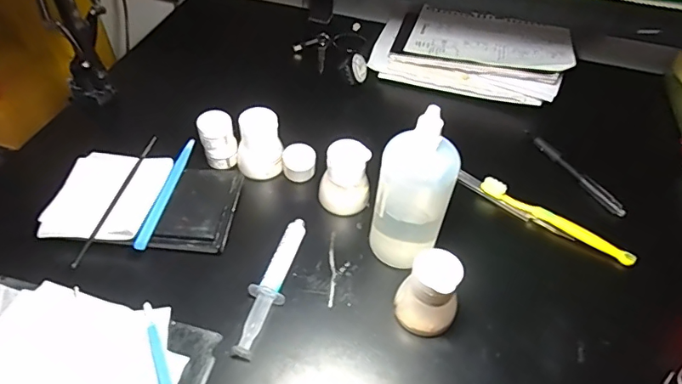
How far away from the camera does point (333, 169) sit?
459 millimetres

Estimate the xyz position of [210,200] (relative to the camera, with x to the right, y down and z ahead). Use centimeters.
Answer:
(-12.4, 0.8, 45.1)

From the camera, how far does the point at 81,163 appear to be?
476mm

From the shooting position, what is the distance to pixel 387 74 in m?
0.633

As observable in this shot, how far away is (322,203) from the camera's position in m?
0.478

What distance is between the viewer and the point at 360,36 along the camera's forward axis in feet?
2.244

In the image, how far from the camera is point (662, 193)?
0.517 metres

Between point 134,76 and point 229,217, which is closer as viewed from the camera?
point 229,217

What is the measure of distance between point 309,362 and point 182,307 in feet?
0.380

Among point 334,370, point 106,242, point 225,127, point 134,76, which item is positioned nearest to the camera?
point 334,370

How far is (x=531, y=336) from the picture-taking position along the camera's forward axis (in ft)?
1.305

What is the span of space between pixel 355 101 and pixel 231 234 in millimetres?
283

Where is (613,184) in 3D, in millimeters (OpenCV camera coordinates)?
(304, -8, 531)

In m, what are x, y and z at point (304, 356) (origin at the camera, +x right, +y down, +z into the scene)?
(-0.029, 0.130, 0.377)

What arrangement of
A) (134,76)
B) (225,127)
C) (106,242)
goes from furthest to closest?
(134,76)
(225,127)
(106,242)

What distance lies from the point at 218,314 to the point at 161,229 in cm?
9.7

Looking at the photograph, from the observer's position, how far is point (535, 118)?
22.90 inches

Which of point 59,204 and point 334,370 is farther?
point 59,204

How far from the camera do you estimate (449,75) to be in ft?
2.013

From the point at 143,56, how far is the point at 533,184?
21.25 inches

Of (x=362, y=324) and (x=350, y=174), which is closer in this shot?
(x=362, y=324)

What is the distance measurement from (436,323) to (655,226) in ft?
0.936

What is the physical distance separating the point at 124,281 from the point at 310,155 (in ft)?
0.696
